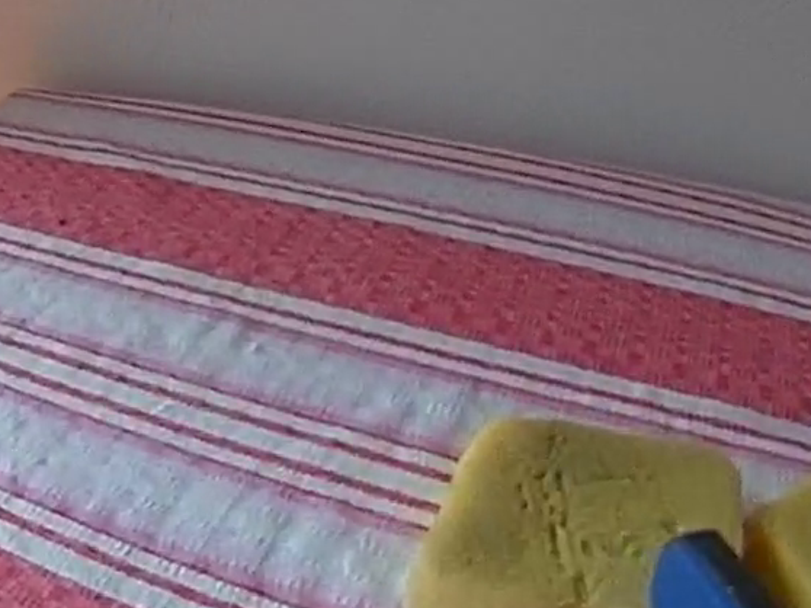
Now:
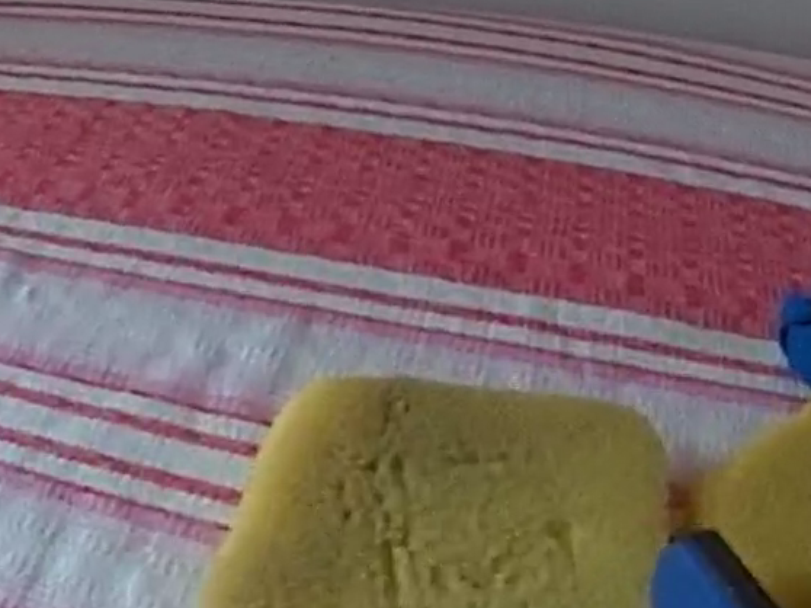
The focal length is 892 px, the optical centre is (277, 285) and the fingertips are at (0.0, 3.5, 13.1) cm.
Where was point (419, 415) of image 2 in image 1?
[573, 445]
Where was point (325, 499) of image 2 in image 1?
[509, 494]
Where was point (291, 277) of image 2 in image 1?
[464, 356]
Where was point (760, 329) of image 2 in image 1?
out of view
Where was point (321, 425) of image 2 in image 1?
[504, 446]
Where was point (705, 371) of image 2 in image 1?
[772, 446]
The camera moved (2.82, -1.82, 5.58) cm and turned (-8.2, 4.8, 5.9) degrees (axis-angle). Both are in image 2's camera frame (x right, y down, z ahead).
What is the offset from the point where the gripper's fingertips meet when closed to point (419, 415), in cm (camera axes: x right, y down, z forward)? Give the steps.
In image 1: (573, 445)
Lens distortion: noticeable, but triangulation still works here
Without the rotation = (573, 445) rotated by (8.2, -4.8, -5.9) degrees = (497, 287)
Shift in y = 287 − 415 = -128 px
Pixels from centre = 287 − 285 = 2 px
Depth = (focal length × move down − pixels from centre × move ahead) / shift = (892 × (-1.82) − 2 × 5.58) / (-128) = (-1623.44 − 11.16) / (-128) = -1634.6 / (-128) = 12.8 cm
Right of the camera = (x − centre x) × depth / focal length = (419 − 277) × 12.8 / 892 = 2.0 cm
Down from the camera = (y − centre y) × depth / focal length = (415 − 285) × 12.8 / 892 = 1.9 cm
From the fingertips = (right, down, depth) − fingertips = (2.0, 1.9, 12.8) − (0.0, 3.5, 13.1) = (2.0, -1.6, -0.3) cm
If I closed now, would that point be between the fingertips? maybe
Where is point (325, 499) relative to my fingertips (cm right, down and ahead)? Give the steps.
In image 1: (509, 494)
Lens distortion: small
Without the rotation = (509, 494) rotated by (8.2, -4.8, -5.9) degrees = (440, 340)
Shift in y = 340 − 499 = -159 px
Pixels from centre = 340 − 285 = 55 px
Depth = (focal length × move down − pixels from centre × move ahead) / shift = (892 × (-1.82) − 55 × 5.58) / (-159) = (-1623.44 − 306.9) / (-159) = -1930.34 / (-159) = 12.1 cm
Right of the camera = (x − centre x) × depth / focal length = (325 − 277) × 12.1 / 892 = 0.7 cm
Down from the camera = (y − centre y) × depth / focal length = (499 − 285) × 12.1 / 892 = 2.9 cm
From the fingertips = (right, down, depth) − fingertips = (0.7, 2.9, 12.1) − (0.0, 3.5, 13.1) = (0.7, -0.6, -1.0) cm
If I closed now, would that point be between the fingertips? yes
